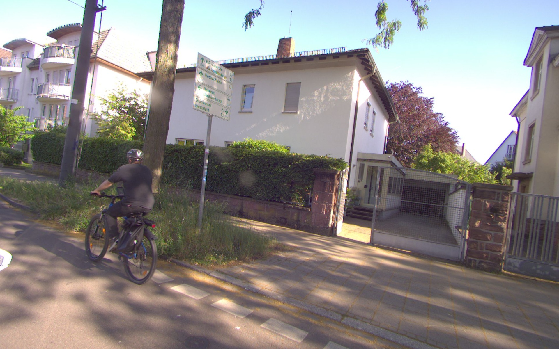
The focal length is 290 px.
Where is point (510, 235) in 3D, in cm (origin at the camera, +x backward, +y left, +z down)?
(-614, -492, 109)

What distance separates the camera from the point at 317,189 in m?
8.07

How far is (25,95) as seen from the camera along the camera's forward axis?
2737 centimetres

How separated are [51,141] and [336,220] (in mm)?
15749

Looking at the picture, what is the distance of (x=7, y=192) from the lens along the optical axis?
29.5 feet

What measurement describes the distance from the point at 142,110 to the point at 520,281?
77.2 ft

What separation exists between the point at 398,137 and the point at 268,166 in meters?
38.8

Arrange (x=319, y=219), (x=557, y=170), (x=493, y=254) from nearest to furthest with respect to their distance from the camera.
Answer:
1. (x=493, y=254)
2. (x=319, y=219)
3. (x=557, y=170)

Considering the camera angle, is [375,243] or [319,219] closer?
[375,243]

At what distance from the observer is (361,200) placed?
1457 centimetres

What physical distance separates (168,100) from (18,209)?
4844 mm

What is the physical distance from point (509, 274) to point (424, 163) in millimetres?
26023

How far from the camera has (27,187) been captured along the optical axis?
30.3ft

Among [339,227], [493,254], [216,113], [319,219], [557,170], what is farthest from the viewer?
[557,170]

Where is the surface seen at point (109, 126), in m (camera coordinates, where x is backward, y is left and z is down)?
(-19.12, 11.38, -3.60)

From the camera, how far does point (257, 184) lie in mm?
9003

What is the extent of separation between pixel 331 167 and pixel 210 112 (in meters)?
3.78

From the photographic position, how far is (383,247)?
7.43 metres

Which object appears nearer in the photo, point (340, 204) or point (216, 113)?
point (216, 113)

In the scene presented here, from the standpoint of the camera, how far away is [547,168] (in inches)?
508

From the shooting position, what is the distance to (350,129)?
13195 mm

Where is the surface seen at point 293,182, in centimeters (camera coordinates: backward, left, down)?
(-903, -39, 1)

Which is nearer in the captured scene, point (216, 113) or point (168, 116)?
point (216, 113)
